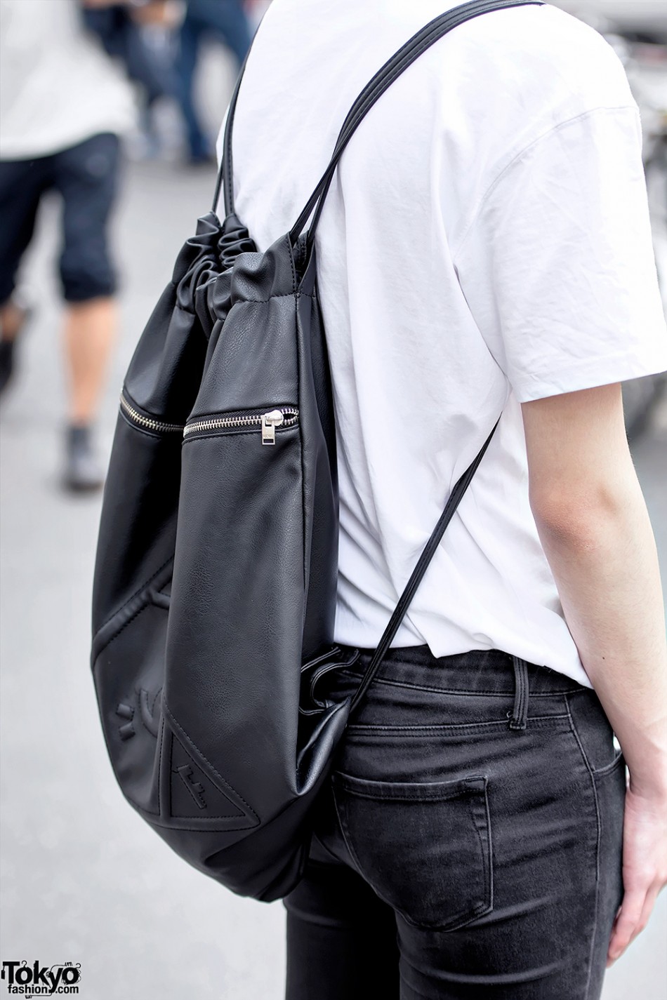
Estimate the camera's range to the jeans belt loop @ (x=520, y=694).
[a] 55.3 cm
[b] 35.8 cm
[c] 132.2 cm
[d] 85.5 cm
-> [c] 132.2 cm
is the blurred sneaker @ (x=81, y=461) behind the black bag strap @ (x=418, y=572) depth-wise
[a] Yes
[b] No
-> [a] Yes
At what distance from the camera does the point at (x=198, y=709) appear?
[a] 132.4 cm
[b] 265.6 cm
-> [a] 132.4 cm
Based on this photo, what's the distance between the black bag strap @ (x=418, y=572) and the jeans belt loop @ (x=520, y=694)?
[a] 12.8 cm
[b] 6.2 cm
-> [a] 12.8 cm
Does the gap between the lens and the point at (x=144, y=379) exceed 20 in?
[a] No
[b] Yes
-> [b] Yes
